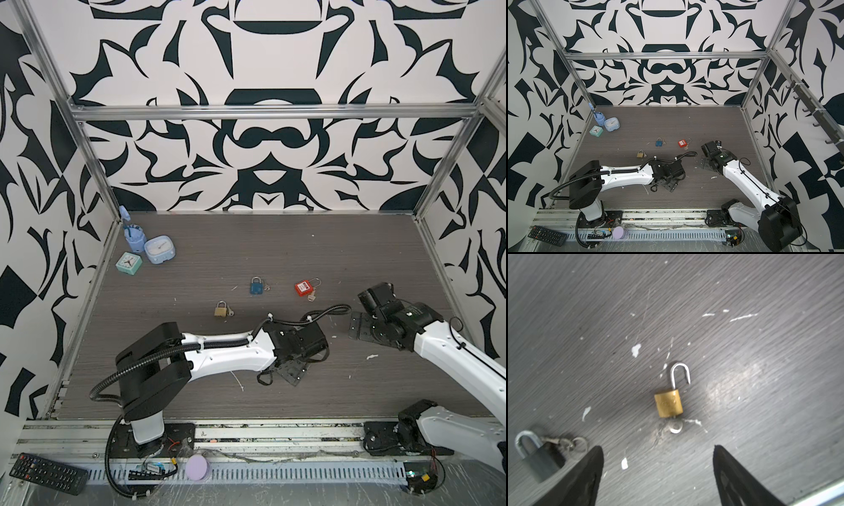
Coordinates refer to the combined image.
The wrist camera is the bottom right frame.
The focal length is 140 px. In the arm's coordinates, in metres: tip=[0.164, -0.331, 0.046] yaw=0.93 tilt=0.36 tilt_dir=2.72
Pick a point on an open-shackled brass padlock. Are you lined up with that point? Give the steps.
Open-shackled brass padlock: pixel (668, 404)
Where the gripper would land: (658, 427)
Error right in the image ≈ 0.010 m
Error up in the image ≈ 0.025 m
Image right, in the arm's axes = (cos(yaw), sin(yaw)) = (cos(0.93), sin(0.93)) = (0.598, 0.802)
Image up, in the arm's axes = (-sin(yaw), cos(yaw)) = (-0.802, 0.598)
Move = error right * image right + error up * image up = 0.010 * (0.598, 0.802) + 0.025 * (-0.802, 0.598) = (-0.014, 0.023) m
New position = tip + move = (0.164, -0.331) + (-0.014, 0.023) = (0.150, -0.308) m
Distance to move = sqrt((-0.014)^2 + 0.023^2) = 0.027 m
Lined up (within 0.02 m)? 0.027 >= 0.02, so no
